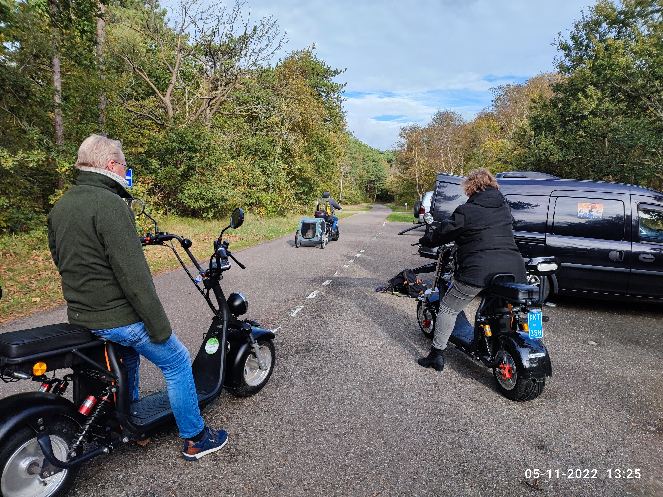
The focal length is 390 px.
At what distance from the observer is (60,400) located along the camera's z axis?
2.18 m

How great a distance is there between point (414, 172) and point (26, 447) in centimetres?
5866

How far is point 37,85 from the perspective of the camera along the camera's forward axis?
9234mm

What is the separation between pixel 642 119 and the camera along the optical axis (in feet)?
43.1

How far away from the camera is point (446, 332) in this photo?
4102 millimetres

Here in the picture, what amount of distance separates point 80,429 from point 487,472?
2.56 metres

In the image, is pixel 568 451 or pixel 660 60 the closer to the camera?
pixel 568 451

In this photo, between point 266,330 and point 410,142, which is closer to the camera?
point 266,330

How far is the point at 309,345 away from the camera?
15.8 ft

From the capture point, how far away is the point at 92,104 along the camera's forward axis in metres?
10.5

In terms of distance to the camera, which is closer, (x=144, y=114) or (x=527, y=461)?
(x=527, y=461)

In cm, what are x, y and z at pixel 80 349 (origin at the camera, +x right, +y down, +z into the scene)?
(-139, 56, 216)

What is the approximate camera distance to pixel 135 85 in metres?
18.9

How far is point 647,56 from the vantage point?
13.6 meters

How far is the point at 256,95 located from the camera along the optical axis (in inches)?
763

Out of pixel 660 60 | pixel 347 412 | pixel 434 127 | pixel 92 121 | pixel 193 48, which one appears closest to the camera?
pixel 347 412

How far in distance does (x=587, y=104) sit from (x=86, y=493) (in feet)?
61.5

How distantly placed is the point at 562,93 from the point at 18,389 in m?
21.2

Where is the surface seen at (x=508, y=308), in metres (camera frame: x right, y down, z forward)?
(1.68, 0.57, 3.69)

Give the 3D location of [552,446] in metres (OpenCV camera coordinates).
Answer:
(1.66, 1.49, 2.93)

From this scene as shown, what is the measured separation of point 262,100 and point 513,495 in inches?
839

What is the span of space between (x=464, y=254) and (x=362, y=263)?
22.8ft

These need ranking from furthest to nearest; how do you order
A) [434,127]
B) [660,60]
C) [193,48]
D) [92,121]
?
1. [434,127]
2. [193,48]
3. [660,60]
4. [92,121]
